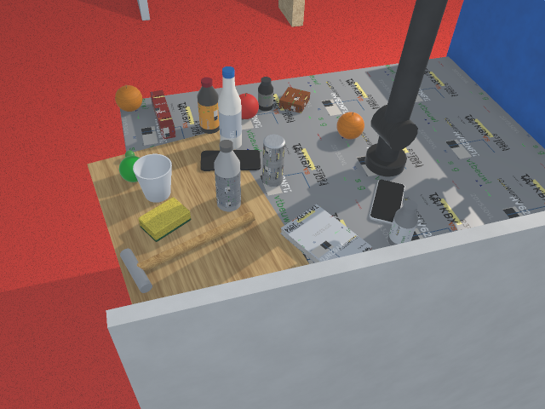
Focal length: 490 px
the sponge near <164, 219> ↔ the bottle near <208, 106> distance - 0.370 meters.
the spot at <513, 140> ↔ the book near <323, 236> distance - 0.704 meters.
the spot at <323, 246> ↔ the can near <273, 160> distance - 0.245 meters.
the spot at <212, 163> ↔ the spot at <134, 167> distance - 0.221 meters.
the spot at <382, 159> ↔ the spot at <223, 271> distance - 0.520 meters.
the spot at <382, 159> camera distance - 1.290 meters.
